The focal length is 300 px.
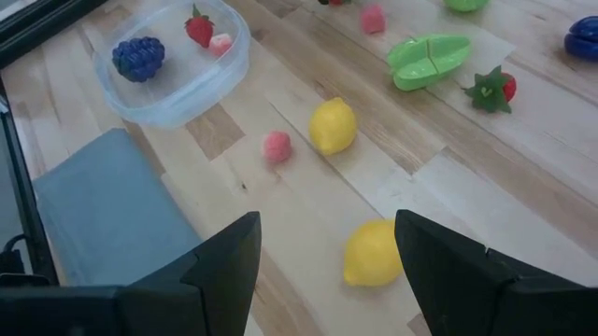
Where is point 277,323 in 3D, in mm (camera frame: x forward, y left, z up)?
(235, 18, -120)

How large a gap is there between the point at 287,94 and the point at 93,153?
22.0 centimetres

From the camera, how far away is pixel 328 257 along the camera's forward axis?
25.0 centimetres

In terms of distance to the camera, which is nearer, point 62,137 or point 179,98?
point 179,98

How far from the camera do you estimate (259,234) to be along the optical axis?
99mm

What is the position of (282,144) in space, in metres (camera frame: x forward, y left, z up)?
(0.284, 0.017, 0.024)

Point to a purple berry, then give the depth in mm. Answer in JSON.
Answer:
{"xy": [138, 56], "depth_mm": 352}

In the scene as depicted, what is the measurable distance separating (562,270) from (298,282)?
19.0cm

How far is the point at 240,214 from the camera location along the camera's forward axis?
0.283 metres

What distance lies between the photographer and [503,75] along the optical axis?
0.830 feet

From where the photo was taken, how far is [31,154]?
37.9 centimetres

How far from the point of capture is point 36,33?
18.77 inches

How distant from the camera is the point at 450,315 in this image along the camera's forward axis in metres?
0.074

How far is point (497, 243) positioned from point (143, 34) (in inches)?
17.74

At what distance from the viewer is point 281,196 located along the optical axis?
11.11 inches

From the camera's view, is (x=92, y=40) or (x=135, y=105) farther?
(x=92, y=40)

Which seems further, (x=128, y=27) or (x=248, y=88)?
(x=128, y=27)

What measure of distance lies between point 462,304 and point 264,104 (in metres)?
0.294
